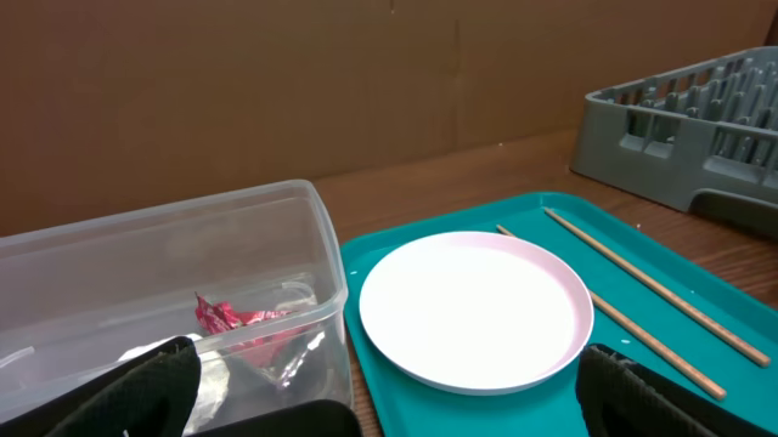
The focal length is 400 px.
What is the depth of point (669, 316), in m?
0.317
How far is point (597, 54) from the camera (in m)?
0.669
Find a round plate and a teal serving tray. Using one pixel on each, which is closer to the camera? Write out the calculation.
Round plate: pixel (477, 311), depth ≈ 33.5 cm
Teal serving tray: pixel (419, 410), depth ≈ 26.7 cm
Comparison: 26.7 < 33.5
Answer: teal serving tray
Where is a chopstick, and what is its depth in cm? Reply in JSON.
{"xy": [733, 340], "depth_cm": 28.7}
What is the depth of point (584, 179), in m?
0.544
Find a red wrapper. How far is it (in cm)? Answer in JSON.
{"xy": [220, 319], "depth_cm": 34.1}
